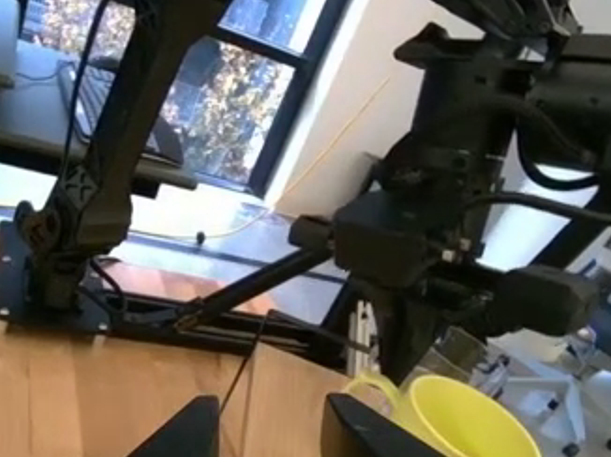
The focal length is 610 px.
move needed by the fingertips to reach the yellow-green mug at pixel x=454, y=418, gripper frame
[millimetres] Roughly is fine. Right 145 millimeters, down 144 millimeters, forward 251 millimeters.
